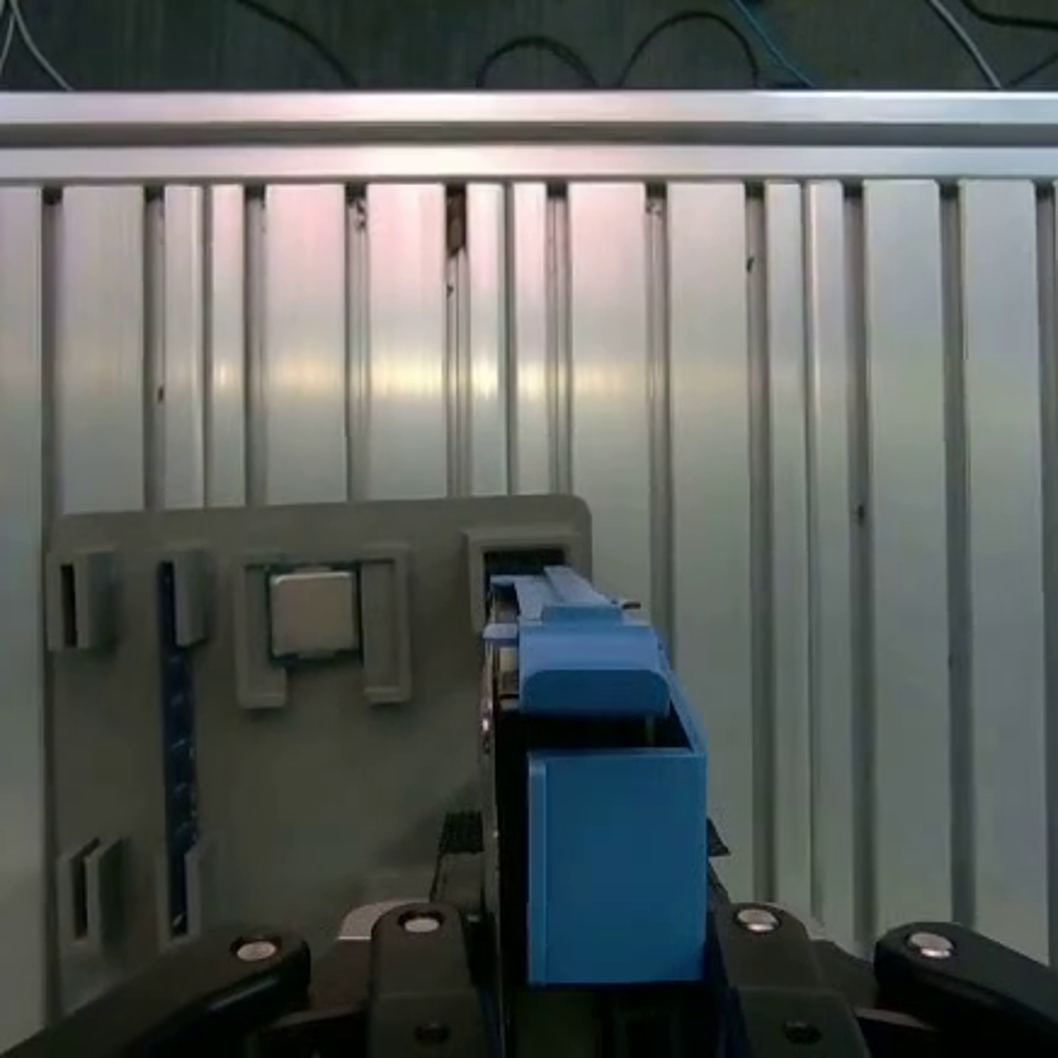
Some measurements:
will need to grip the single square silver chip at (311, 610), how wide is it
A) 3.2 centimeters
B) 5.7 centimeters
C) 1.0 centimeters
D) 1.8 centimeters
A

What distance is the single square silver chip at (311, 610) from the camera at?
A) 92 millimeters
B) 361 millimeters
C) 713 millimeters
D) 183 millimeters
B

